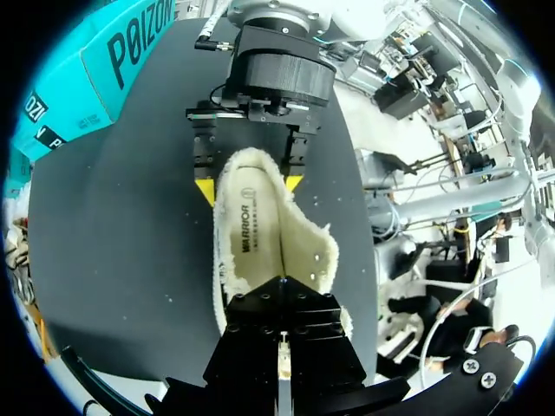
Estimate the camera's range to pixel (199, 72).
21.9 centimetres
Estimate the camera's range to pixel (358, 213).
29.6 centimetres
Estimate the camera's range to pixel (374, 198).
92.2 centimetres
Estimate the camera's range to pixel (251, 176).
20.2 centimetres
